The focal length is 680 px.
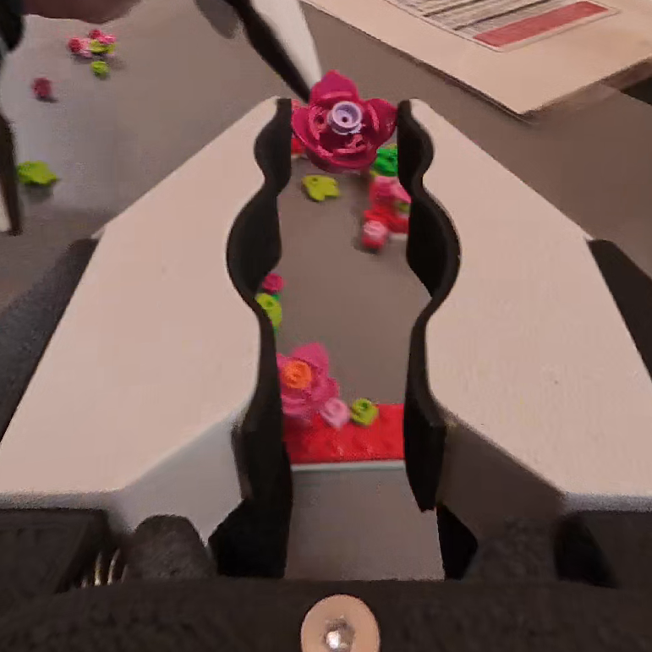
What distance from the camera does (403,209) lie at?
25.6cm

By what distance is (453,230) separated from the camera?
0.095 meters

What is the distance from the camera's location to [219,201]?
0.332ft

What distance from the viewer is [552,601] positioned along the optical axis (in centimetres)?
5.8

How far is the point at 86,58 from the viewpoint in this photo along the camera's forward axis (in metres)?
0.352

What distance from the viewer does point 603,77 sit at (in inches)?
14.09

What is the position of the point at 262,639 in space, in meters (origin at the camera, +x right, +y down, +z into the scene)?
(-0.004, 0.021, 0.057)

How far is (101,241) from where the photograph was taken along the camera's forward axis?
96 mm

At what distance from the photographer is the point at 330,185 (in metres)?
0.283

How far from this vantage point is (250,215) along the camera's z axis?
10.0 cm
